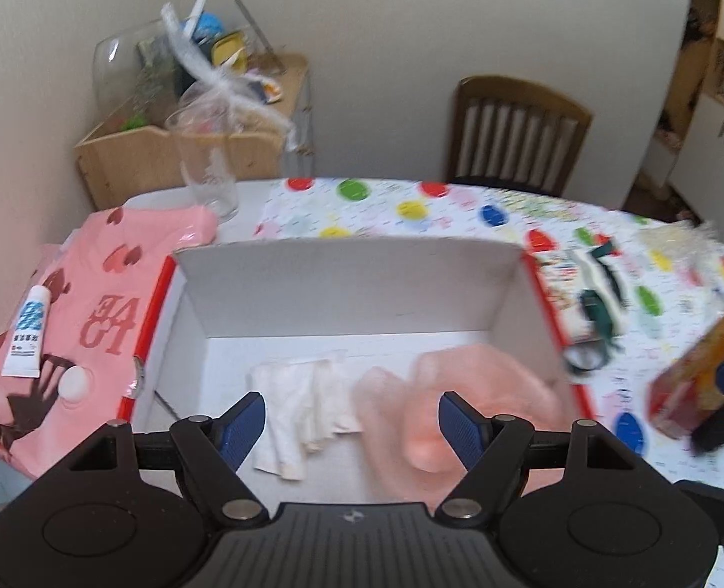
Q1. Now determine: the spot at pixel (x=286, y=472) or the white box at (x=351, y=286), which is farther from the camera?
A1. The white box at (x=351, y=286).

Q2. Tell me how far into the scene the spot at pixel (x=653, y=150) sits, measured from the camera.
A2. Approx. 201.2 centimeters.

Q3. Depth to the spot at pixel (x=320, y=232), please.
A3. Approx. 42.5 centimeters.

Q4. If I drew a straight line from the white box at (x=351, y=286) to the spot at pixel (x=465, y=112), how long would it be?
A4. Approx. 91.9 centimeters.

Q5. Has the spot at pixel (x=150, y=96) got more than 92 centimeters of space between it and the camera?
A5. No.

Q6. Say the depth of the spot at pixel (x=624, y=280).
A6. Approx. 40.2 centimeters.

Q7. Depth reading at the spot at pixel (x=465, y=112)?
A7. Approx. 97.6 centimeters.

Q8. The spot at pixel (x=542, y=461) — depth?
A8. Approx. 8.6 centimeters.

